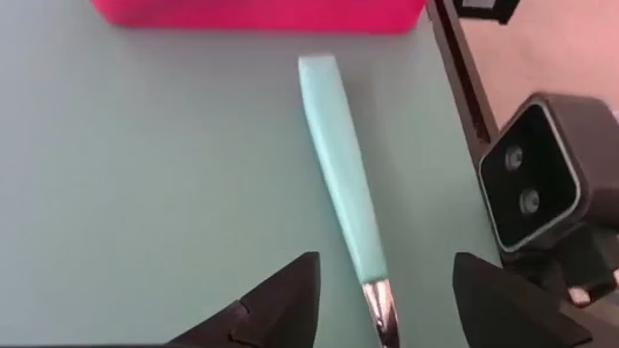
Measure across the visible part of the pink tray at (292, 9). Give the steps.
Physical span ~ 15.7 cm
Edge pixels: (98, 10), (421, 10)
Apparent span = 421 - 98 = 323 px
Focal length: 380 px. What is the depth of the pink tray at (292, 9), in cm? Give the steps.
Distance from the camera = focal length * physical span / apparent span = 380 * 15.7 / 323 = 18.5 cm
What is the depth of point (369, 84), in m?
0.181
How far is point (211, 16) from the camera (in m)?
0.184
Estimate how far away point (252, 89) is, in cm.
17.3
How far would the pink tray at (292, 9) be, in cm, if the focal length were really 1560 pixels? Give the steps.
Distance from the camera = focal length * physical span / apparent span = 1560 * 15.7 / 323 = 75.8 cm
